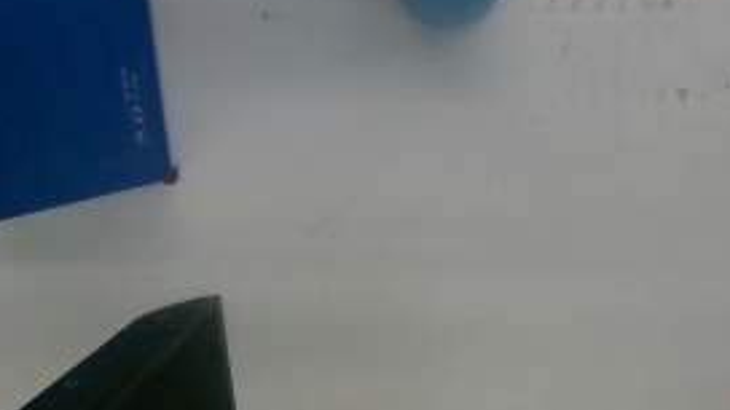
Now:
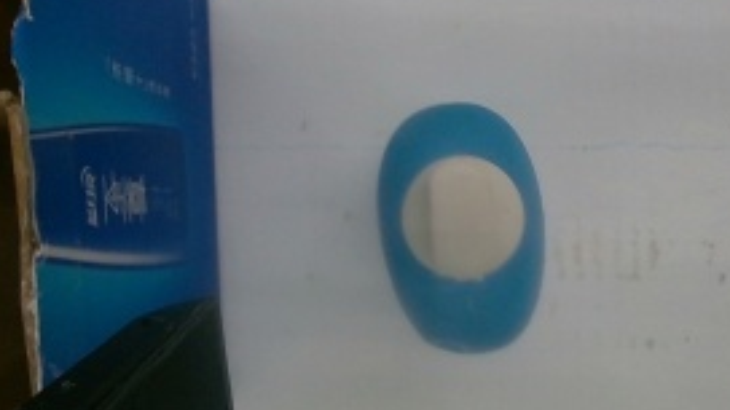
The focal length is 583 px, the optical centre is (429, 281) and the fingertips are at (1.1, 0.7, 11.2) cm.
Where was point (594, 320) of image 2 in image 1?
[617, 68]
